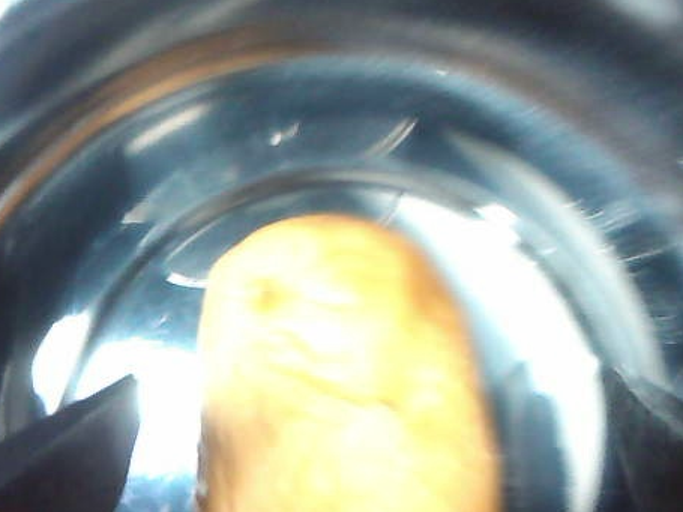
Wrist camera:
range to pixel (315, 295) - 0.109 m
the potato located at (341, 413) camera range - 0.101 m
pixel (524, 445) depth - 0.161 m
